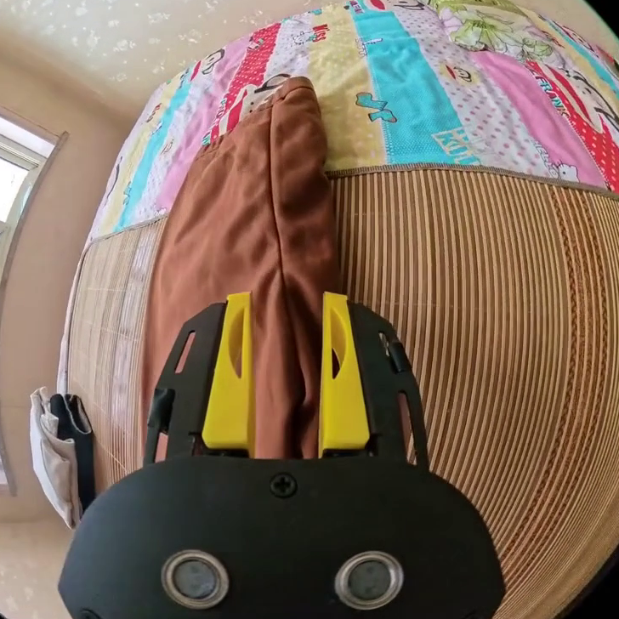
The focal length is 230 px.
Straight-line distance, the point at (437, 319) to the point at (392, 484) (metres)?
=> 0.157 m or so.
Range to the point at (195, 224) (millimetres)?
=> 275 mm from the camera.
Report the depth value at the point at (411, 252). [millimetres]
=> The camera is 191 mm from the point at (411, 252).
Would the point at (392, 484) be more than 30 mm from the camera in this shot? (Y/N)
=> Y
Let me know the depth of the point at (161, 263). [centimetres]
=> 30.5 cm or so.
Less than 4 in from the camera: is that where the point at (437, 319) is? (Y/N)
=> N
